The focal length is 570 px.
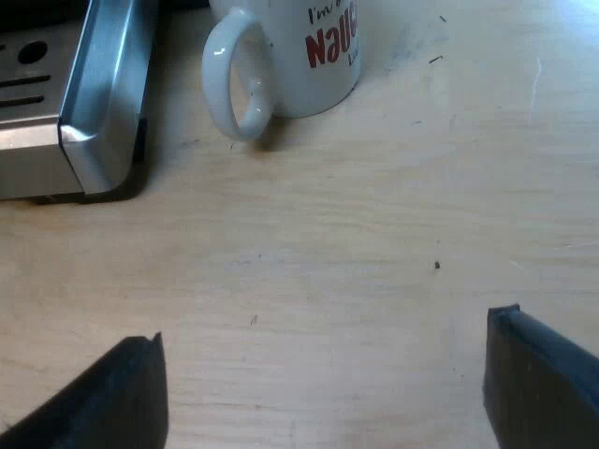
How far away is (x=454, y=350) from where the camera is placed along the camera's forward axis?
0.904 ft

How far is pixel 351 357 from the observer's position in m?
0.28

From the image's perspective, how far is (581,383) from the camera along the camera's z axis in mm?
80

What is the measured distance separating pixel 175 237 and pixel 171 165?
5.3 cm

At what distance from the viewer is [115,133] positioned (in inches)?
12.88

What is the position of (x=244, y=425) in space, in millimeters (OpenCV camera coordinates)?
(-30, 91, 273)

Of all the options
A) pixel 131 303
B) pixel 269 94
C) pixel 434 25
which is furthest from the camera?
pixel 434 25

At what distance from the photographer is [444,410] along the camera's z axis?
263 mm

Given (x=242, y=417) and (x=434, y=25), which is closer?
(x=242, y=417)

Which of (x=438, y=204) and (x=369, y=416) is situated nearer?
(x=369, y=416)

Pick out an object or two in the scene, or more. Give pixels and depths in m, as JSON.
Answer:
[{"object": "pale wooden table", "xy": [328, 234], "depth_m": 0.317}]

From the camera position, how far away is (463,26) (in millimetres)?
378

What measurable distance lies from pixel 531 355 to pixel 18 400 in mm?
284

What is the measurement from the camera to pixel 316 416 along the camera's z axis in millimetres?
270

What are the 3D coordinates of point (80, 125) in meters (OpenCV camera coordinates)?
(-0.122, -0.059, 0.311)

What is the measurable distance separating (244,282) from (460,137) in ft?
0.49

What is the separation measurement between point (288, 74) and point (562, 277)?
18.2 centimetres

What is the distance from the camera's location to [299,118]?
14.22 inches
